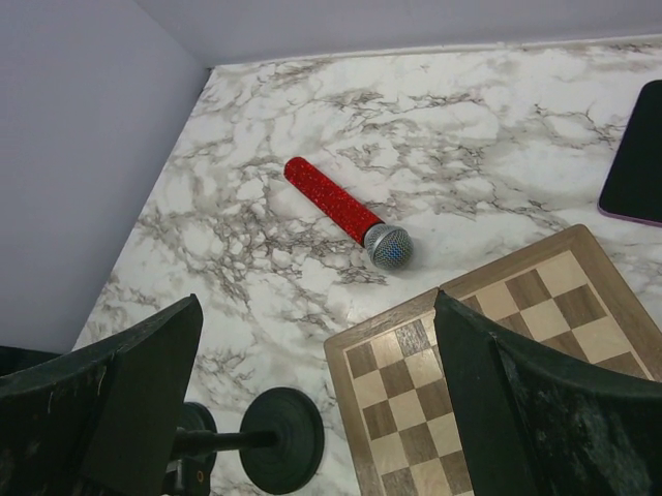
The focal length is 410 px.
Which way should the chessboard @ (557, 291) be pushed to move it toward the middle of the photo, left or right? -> left
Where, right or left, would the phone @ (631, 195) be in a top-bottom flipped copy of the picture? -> right
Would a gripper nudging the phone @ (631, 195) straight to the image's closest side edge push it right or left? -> right
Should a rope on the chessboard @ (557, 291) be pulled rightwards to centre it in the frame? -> no
